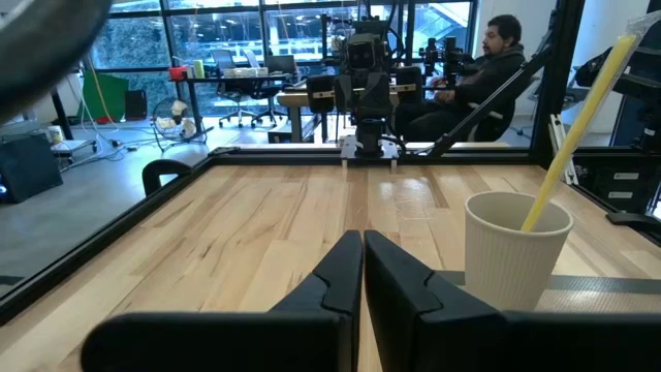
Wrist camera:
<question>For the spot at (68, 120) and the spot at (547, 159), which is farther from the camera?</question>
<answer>the spot at (68, 120)</answer>
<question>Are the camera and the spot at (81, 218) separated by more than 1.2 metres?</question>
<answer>yes</answer>
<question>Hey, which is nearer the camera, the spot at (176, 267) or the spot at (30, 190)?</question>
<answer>the spot at (176, 267)</answer>
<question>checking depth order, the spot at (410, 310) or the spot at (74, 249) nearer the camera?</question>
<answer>the spot at (410, 310)</answer>
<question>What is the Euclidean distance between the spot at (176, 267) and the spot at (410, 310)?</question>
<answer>0.428 metres</answer>
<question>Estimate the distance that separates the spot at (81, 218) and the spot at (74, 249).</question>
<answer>2.698 metres</answer>
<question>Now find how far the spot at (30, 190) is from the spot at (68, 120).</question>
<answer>1.615 metres</answer>
